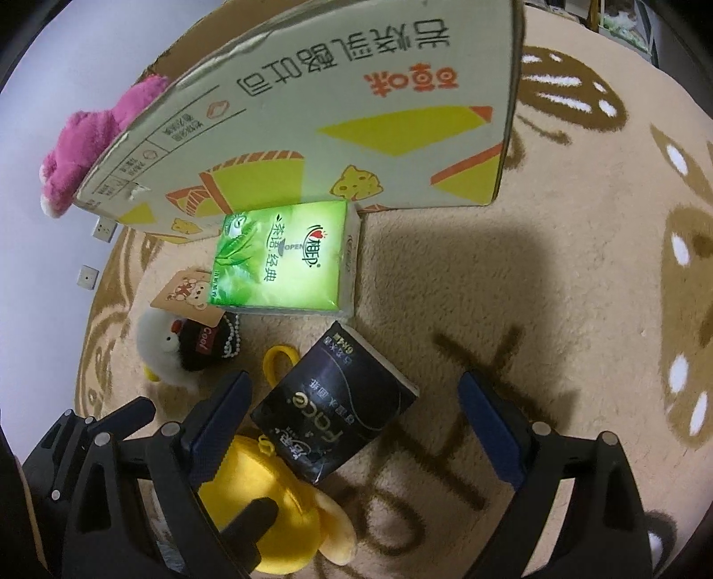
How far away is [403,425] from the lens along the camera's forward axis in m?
0.115

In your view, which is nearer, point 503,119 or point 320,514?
point 503,119

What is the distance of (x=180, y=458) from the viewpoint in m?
0.058

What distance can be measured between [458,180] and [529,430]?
0.099 meters

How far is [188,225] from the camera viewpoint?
155mm

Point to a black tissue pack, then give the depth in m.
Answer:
(334, 401), 0.106 m

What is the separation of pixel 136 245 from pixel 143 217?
168mm

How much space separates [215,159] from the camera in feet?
0.293

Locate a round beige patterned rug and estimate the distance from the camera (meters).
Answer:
(556,290), 0.103 meters

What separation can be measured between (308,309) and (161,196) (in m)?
0.102

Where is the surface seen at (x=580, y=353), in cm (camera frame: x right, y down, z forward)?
(10.3, 2.7, 9.3)

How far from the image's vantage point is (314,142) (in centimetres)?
8.6

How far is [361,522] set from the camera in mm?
107

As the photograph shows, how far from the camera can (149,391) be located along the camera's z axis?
0.560 ft

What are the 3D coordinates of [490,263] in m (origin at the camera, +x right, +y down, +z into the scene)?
(0.063, -0.015, 0.116)

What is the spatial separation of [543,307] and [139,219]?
0.241 meters

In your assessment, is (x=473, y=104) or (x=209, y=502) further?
(x=209, y=502)

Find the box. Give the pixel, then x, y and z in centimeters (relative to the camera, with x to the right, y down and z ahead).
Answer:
[356, 111], at (0.0, -5.6, 7.0)

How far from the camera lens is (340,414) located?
0.105 metres

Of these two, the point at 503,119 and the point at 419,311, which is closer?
the point at 503,119
